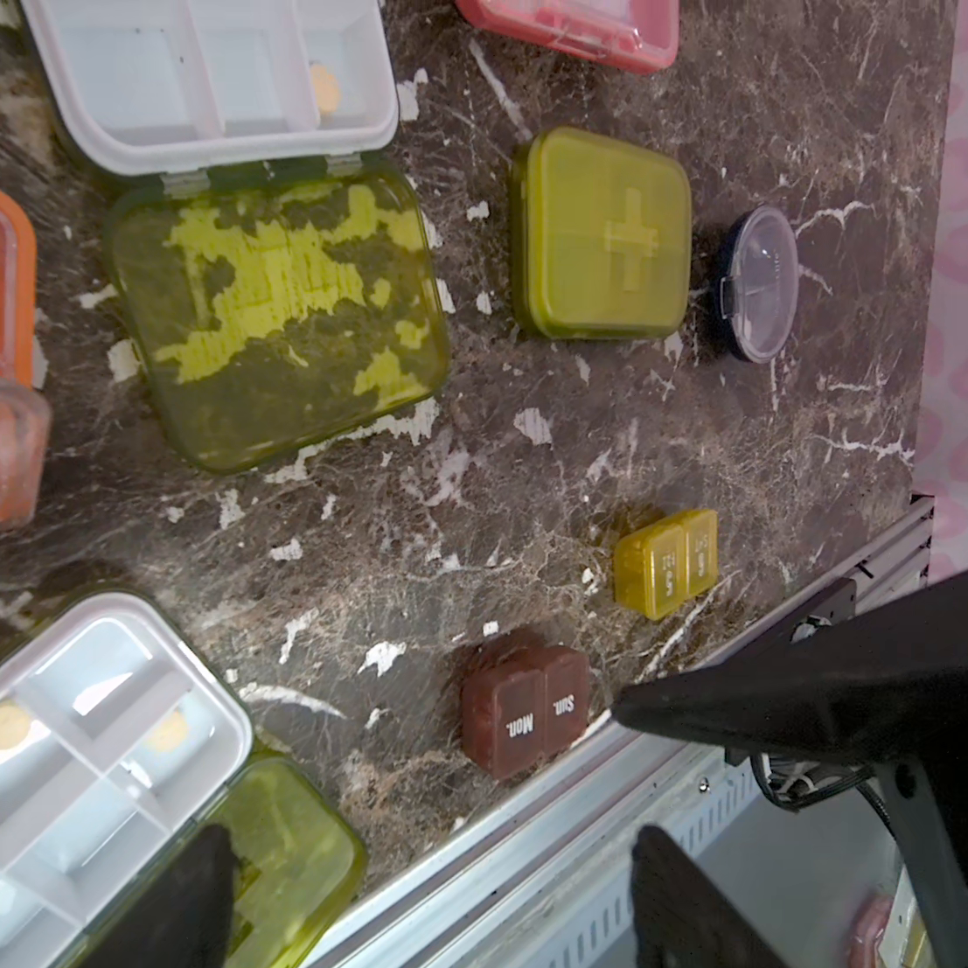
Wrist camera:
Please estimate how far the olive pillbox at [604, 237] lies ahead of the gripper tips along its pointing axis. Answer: 19.2 centimetres
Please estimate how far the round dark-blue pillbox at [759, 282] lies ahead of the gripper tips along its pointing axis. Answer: 26.9 centimetres
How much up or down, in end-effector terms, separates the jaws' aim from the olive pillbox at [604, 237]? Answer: 7.8 centimetres up
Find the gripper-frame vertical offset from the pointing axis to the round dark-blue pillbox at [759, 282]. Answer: 5.4 centimetres up
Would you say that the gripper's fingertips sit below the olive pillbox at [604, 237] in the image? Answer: yes
